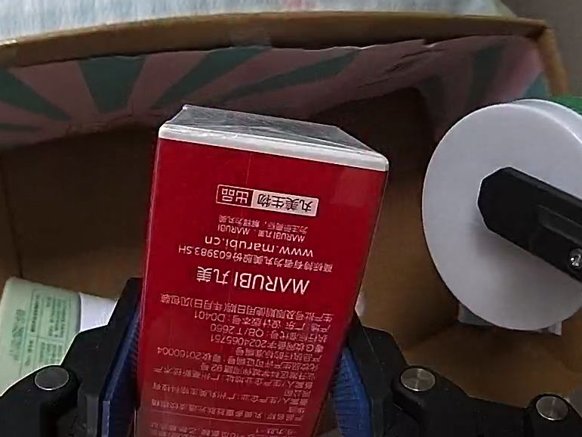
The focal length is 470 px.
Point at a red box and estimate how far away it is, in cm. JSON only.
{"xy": [263, 207], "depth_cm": 8.6}
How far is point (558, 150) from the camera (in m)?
0.119
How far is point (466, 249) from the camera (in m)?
0.149
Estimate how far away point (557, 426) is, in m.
0.063
